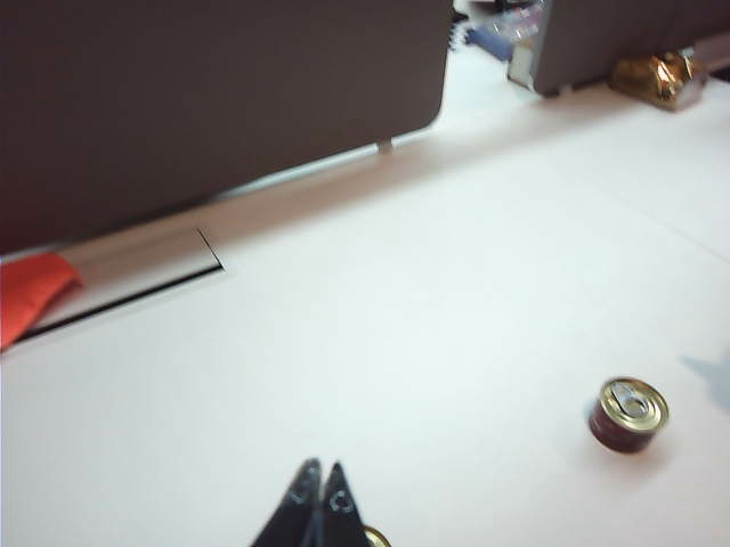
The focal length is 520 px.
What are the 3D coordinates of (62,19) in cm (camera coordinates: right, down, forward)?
(-29.4, -24.1, 48.8)

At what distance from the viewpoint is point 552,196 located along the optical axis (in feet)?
2.404

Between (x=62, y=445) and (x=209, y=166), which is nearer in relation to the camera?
(x=62, y=445)

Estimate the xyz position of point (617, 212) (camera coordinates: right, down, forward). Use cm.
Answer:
(32.8, -8.5, 70.4)

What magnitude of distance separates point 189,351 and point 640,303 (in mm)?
483

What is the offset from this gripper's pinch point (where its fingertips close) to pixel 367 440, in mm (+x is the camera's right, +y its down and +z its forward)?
(3, 105, 352)

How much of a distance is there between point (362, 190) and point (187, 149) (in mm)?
239

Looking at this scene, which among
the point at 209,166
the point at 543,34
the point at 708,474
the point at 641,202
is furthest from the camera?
the point at 543,34

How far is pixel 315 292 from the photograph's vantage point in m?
0.585

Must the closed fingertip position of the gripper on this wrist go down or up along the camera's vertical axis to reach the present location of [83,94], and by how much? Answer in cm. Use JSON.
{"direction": "up", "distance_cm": 22.5}

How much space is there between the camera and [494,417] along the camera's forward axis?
46.4cm

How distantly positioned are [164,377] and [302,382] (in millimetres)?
132

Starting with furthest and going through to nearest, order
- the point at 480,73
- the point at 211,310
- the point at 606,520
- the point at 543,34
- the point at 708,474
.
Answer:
the point at 480,73 > the point at 543,34 > the point at 211,310 > the point at 708,474 > the point at 606,520

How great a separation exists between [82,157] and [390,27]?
0.406 m

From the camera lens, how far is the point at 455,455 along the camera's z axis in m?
0.437

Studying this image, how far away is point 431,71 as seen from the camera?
0.757m

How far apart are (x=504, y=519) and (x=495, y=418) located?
8.8 cm

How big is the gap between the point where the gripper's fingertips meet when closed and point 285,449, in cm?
37.0

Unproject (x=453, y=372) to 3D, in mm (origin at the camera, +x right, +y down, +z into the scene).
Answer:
(76, 94, 502)

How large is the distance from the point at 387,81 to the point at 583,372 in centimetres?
46.6

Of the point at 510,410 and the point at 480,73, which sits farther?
the point at 480,73

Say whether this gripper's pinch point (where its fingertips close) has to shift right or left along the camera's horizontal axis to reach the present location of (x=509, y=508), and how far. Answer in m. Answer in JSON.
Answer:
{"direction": "right", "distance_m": 0.114}

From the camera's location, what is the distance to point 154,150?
61.4 centimetres

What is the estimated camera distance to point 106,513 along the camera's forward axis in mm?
401

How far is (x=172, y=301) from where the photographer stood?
0.574m

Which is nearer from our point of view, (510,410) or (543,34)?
(510,410)

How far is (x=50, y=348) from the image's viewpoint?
523 mm
